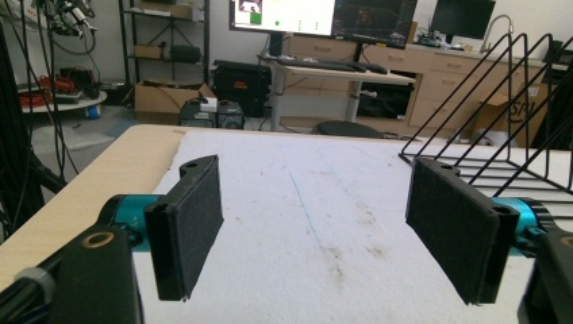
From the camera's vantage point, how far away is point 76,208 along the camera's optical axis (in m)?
0.265

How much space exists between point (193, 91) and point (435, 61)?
2.200 m

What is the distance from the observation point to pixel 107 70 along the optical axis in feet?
9.401

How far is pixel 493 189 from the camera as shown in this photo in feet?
1.171

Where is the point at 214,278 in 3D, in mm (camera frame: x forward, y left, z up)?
(183, 46, -73)

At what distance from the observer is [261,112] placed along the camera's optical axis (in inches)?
111.62

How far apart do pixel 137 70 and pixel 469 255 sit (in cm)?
337.5

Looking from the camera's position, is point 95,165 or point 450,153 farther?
point 450,153

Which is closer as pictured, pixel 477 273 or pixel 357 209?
pixel 477 273

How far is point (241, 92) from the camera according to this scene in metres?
2.780

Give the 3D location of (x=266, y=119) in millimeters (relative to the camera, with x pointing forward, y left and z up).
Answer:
(2846, 194, 409)

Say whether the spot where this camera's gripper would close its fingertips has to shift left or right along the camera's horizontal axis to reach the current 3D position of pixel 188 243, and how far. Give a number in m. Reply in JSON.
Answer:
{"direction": "left", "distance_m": 0.035}

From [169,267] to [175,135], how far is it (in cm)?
41.7

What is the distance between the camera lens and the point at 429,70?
2751 millimetres

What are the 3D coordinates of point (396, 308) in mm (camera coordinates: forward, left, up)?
(177, -67, -89)

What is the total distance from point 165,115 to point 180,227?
252.8 cm

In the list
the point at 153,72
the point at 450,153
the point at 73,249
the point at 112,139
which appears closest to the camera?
the point at 73,249

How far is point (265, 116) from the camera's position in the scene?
2865mm

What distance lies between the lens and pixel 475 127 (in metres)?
2.914

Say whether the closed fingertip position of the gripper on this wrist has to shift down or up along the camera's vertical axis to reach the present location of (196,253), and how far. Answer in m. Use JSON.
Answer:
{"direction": "down", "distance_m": 0.018}

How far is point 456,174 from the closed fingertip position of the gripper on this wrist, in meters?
0.049

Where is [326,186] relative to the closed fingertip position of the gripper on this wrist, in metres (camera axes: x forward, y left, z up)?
(0.201, -0.033, -0.020)

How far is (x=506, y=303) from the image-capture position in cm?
19.1

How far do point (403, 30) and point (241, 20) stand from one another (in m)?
1.053

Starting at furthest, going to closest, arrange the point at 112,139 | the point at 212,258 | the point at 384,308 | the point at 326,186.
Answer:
1. the point at 112,139
2. the point at 326,186
3. the point at 212,258
4. the point at 384,308

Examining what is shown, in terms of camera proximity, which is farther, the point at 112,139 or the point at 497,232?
the point at 112,139

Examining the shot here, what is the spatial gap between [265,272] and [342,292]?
0.051 meters
